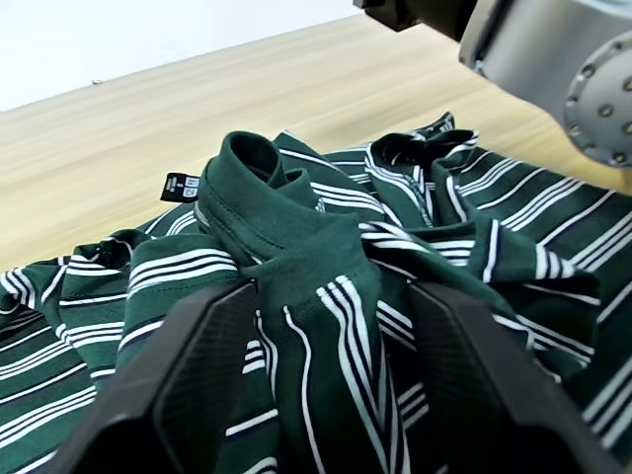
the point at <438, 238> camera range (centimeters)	12
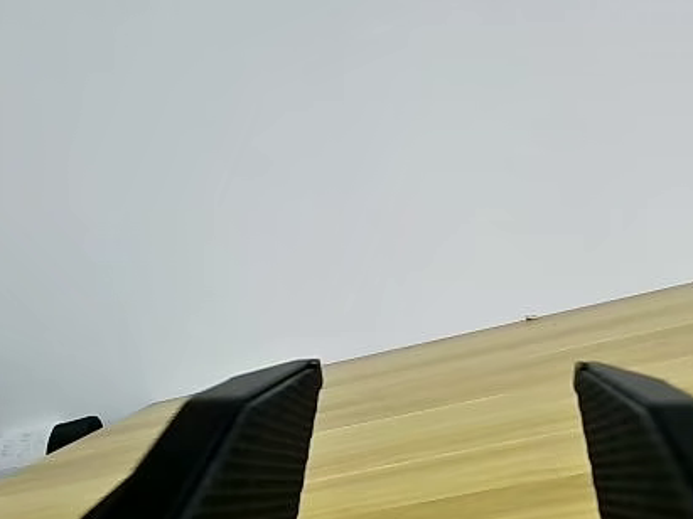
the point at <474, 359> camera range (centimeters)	61
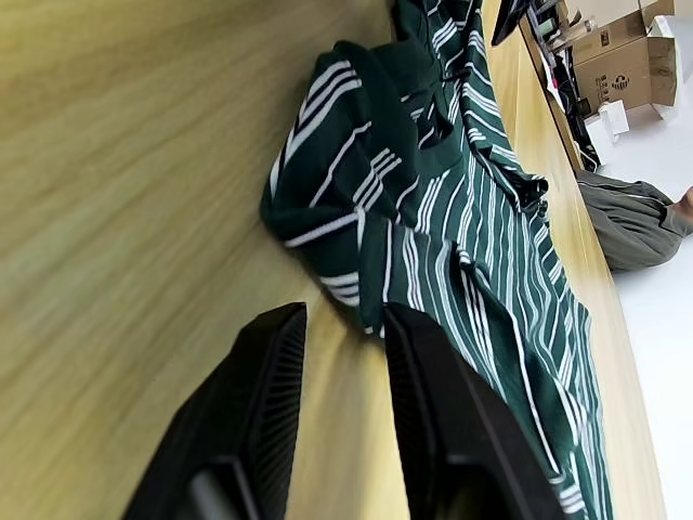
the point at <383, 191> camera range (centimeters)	13
